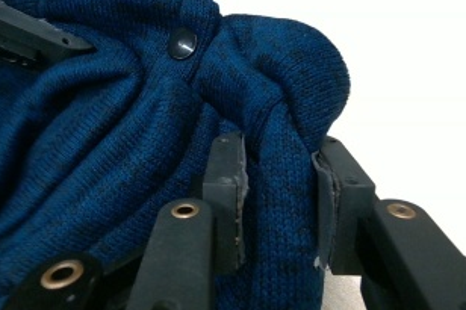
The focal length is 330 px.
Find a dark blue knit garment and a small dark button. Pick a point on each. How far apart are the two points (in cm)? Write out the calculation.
Dark blue knit garment: at (65, 147), depth ≈ 10.4 cm
Small dark button: at (182, 44), depth ≈ 11.0 cm
Offset in the image plane ≈ 5.0 cm
Depth offset = 11.0 − 10.4 = 0.6 cm
Straight-line distance = √(offset in the image plane² + depth offset²) = √(5.0² + 0.6²) = 5.0 cm
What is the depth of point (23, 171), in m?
0.11
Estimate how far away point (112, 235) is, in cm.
9.7
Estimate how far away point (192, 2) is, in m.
0.11
